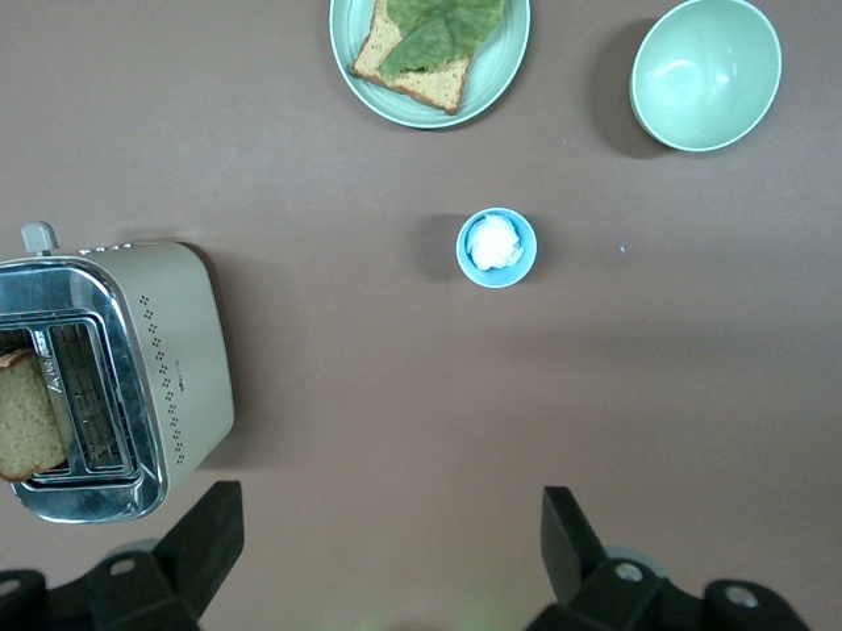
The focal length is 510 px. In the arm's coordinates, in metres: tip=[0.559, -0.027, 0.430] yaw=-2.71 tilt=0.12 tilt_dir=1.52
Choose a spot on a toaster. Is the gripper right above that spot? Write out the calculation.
Toaster: pixel (112, 375)
Where the gripper would land: (437, 301)
Error right in the image ≈ -0.281 m
Error up in the image ≈ -0.036 m
Image right, in the arm's axes = (cos(yaw), sin(yaw)) = (cos(-2.71), sin(-2.71)) = (-0.908, -0.418)
Image up, in the arm's axes = (-sin(yaw), cos(yaw)) = (0.418, -0.908)
Move = error right × image right + error up × image up = -0.281 × (-0.908, -0.418) + (-0.036) × (0.418, -0.908) = (0.240, 0.150) m
Target = tip + move = (0.559, -0.027) + (0.240, 0.150) = (0.799, 0.123) m
Length of the move = √(0.240² + 0.150²) = 0.283 m
Lined up (within 0.02 m)? 0.283 ≥ 0.02, so no
